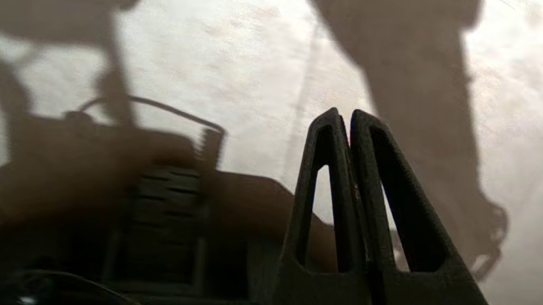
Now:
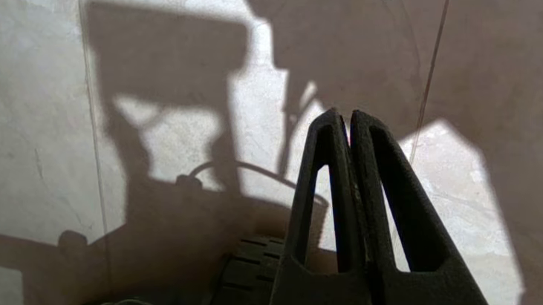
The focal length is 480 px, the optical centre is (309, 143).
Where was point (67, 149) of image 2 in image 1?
out of view
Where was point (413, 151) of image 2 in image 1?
[305, 81]
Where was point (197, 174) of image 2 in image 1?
[86, 110]
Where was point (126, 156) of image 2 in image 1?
[1, 95]
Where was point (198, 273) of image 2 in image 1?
[98, 201]
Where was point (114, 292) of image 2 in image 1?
[5, 224]
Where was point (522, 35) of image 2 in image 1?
out of view
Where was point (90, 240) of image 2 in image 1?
out of view
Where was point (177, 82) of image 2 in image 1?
[52, 17]
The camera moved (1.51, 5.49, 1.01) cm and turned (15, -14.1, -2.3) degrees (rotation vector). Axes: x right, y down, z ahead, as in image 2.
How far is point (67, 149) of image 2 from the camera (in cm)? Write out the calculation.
Same point in image 1: out of view, so can't triangulate
Depth ~ 48.1 cm
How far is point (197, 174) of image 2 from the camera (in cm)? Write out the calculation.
Same point in image 1: (86, 110)
Lens distortion: small
Without the rotation = (86, 110) rotated by (-15, 14.1, 2.3) degrees = (215, 229)
Disparity in y = 229 - 174 = 55 px
Pixels from centre = 229 - 143 = 86 px
Depth = (focal length * move down - pixels from centre * move ahead) / disparity = (480 * 5.49 - 86 * 1.01) / 55 = (2635.2 - 86.86) / 55 = 2548.34 / 55 = 46.3 cm
